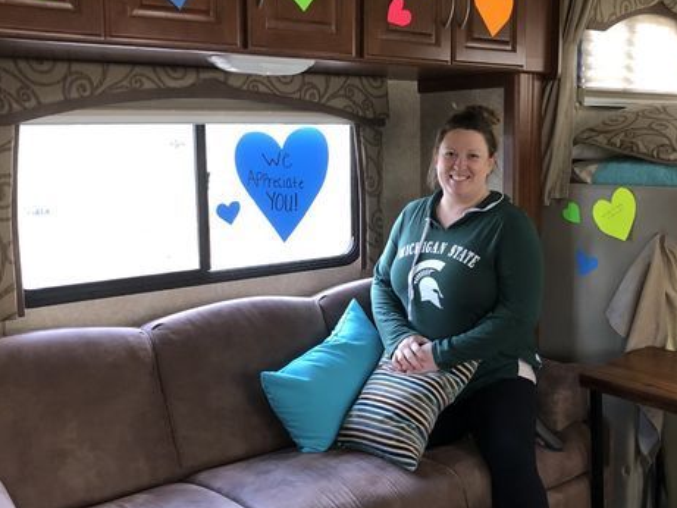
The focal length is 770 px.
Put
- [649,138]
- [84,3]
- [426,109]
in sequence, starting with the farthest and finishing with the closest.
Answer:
[426,109] → [649,138] → [84,3]

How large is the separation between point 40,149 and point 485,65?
1490mm

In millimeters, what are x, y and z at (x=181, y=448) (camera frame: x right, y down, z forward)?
(-455, 566, 2296)

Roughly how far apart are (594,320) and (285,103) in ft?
4.61

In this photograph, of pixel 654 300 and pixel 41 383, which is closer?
pixel 41 383

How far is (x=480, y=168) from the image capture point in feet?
7.78

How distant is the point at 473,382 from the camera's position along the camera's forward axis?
93.0 inches

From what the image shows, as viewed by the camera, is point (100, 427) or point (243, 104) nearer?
point (100, 427)

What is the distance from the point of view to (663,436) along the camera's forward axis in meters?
2.67

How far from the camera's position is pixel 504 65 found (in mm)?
2747

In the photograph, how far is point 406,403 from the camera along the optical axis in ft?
7.35

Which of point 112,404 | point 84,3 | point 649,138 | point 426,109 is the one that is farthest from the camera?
point 426,109

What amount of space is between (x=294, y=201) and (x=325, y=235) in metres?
0.22

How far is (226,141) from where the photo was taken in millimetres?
2758

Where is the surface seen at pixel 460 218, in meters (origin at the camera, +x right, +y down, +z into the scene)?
(0.38, -0.11, 2.39)

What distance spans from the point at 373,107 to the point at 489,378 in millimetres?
1189

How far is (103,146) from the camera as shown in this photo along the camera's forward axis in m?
2.53

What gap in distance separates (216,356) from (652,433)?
1533 millimetres

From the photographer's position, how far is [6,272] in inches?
88.9

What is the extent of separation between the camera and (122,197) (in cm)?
259

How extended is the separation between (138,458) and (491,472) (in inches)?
39.7

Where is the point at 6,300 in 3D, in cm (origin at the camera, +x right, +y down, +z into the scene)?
(-93, 13, 226)

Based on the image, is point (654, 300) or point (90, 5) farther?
point (654, 300)
